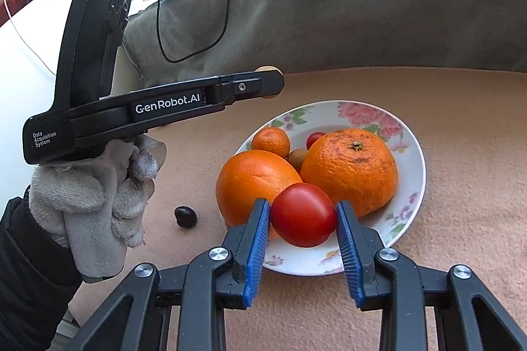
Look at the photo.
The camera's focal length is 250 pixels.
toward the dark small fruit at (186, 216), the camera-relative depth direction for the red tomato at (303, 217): farther
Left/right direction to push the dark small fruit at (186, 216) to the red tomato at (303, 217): right.
